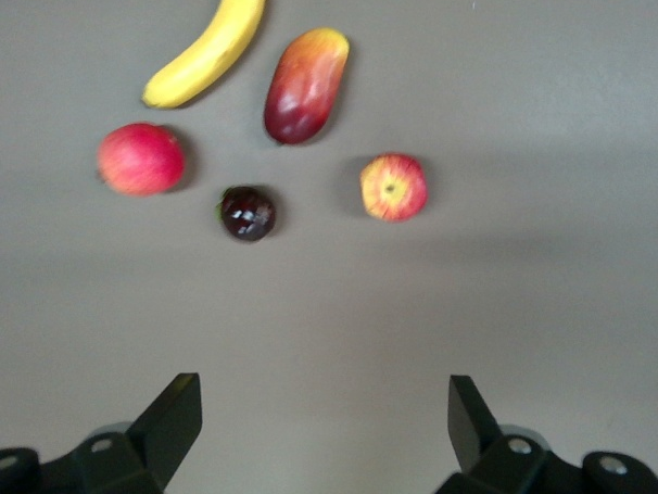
If the dark fruit at (247,211) were pushed sideways until it fit snugly against the pink fruit at (141,160), which way would it travel in the photo, right or left?
Answer: Left
If a tag for the gripper must sit beside it facing the banana, should it go on the gripper's left or right side?
Answer: Left
Turning the picture 90 degrees anticlockwise into portrait, which half would hold the banana, the top or bottom?
Answer: Bottom
If y grows downward from the top of the photo, does the pink fruit at (141,160) have a smaller y than the banana?
Answer: No
Turn the image a quarter turn counterclockwise. Which of the dark fruit at (247,211) or the banana would then be further left?
Answer: The banana
If a robot that mixes up left and right were told to grab the one on the left in this view, which of the dark fruit at (247,211) or the apple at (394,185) would it grab?
Answer: The apple
